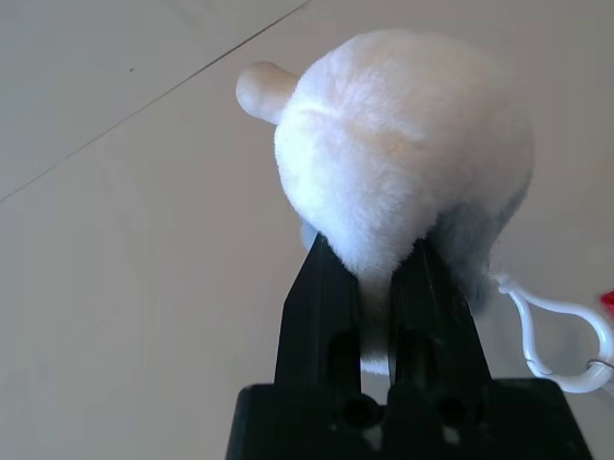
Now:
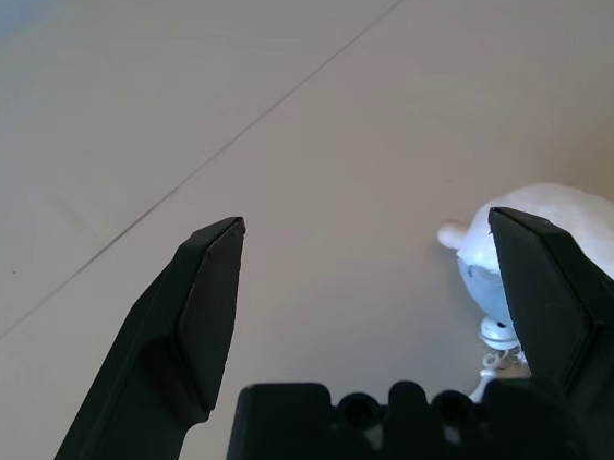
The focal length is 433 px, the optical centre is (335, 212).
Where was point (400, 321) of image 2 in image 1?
[577, 173]
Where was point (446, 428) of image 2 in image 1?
on the gripper
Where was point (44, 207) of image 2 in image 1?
[177, 25]
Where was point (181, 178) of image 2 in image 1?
[321, 5]
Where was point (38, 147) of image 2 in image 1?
out of view
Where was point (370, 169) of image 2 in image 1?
[554, 8]
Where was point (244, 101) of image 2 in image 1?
out of view
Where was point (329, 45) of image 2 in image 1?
out of view
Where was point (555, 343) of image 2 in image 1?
on the gripper
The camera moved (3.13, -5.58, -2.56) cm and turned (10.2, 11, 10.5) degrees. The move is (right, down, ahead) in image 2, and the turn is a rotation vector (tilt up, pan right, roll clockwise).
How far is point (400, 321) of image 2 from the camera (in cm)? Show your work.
Same point in image 1: (577, 173)
Lens distortion: small
Without the rotation = (577, 173) rotated by (-10.2, -11, -10.5) degrees = (473, 218)
Disparity in y = 218 - 321 = -103 px
Pixels from centre = 218 - 212 = 6 px
Depth = (focal length × move down - pixels from centre × move ahead) / disparity = (433 × (-5.58) - 6 × (-2.56)) / (-103) = (-2416.14 - (-15.36)) / (-103) = -2400.78 / (-103) = 23.3 cm
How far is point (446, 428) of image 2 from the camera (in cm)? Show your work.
Same point in image 1: it moves with the camera, so can't triangulate
Depth ≈ 5.8 cm
